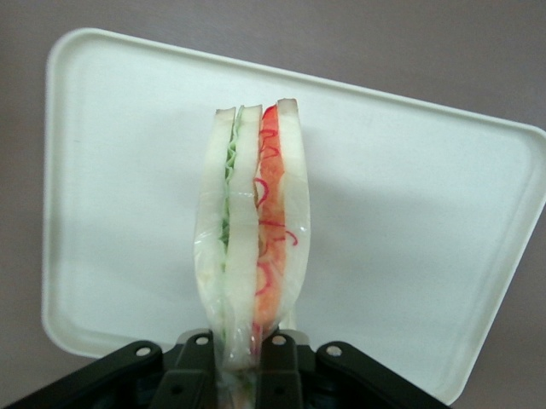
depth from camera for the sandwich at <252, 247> It's 126mm away.
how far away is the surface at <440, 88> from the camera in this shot 243mm.
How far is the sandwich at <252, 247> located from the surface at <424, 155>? Around 188mm, point to point.
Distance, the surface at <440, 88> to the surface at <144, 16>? Straight line: 220mm.
